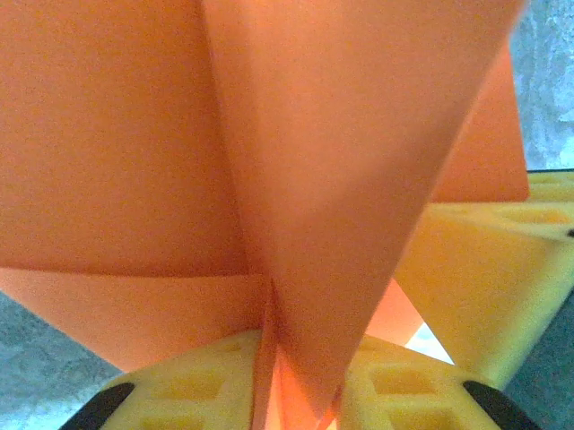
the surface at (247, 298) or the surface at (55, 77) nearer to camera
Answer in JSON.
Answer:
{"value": "surface at (55, 77)"}
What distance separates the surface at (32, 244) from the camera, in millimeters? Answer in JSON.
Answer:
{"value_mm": 68}
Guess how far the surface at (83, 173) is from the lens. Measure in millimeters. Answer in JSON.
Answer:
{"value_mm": 69}
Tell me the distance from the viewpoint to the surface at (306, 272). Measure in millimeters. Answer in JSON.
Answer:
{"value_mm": 64}
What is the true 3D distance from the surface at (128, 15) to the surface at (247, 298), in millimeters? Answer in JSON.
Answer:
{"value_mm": 64}
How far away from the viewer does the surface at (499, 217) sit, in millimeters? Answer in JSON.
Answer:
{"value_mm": 69}
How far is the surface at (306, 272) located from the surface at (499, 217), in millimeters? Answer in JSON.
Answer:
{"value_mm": 40}
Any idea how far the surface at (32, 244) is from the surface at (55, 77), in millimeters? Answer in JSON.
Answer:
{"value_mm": 32}
